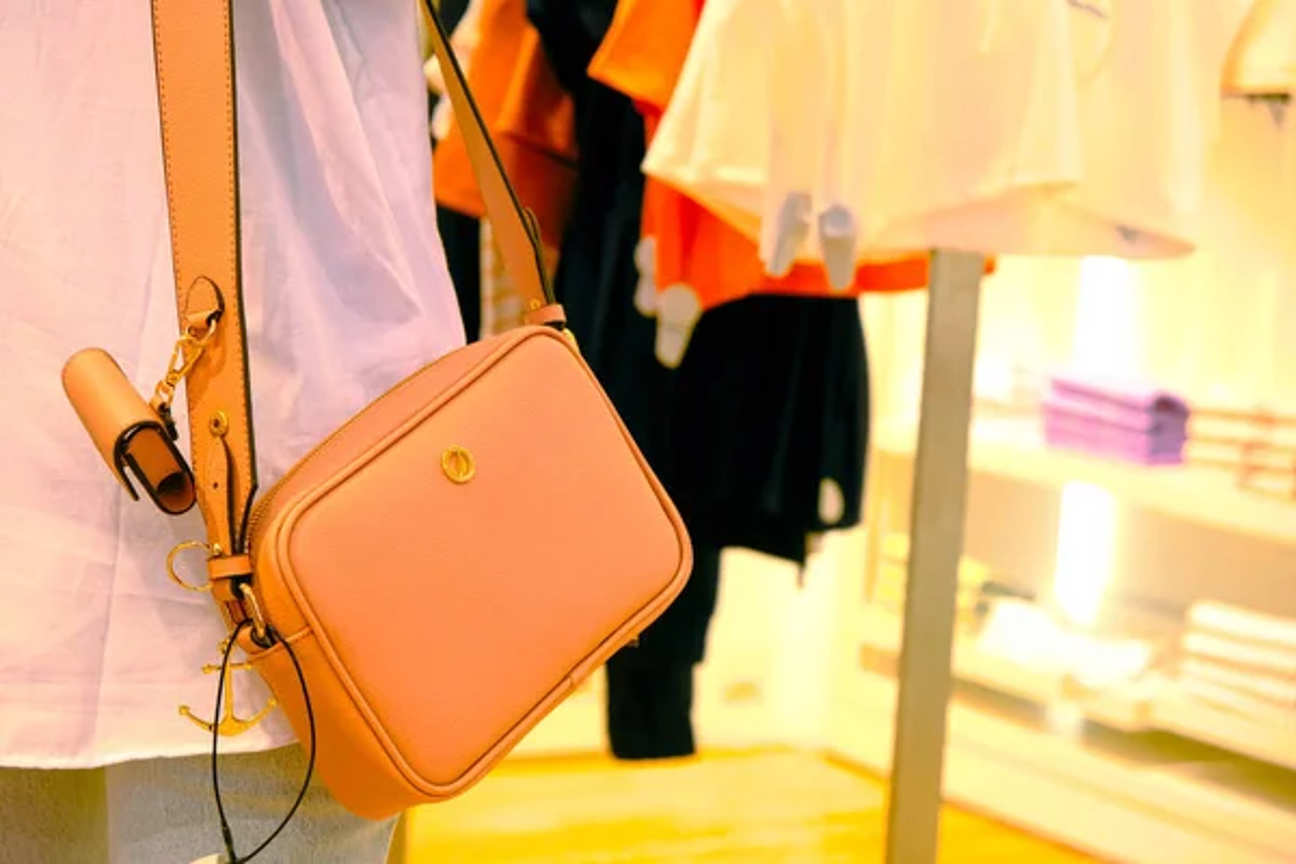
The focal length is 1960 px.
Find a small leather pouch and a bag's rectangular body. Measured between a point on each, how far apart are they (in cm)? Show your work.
Small leather pouch: pixel (128, 430), depth ≈ 81.1 cm
Bag's rectangular body: pixel (459, 569), depth ≈ 88.8 cm
Difference in the image plane ≈ 14.4 cm
Depth difference = 88.8 - 81.1 = 7.7 cm
Total distance = sqrt(difference in the image plane^2 + depth difference^2) = sqrt(14.4^2 + 7.7^2) = 16.3 cm
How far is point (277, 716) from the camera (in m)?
0.876
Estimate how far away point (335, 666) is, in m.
0.851
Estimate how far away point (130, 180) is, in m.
0.874
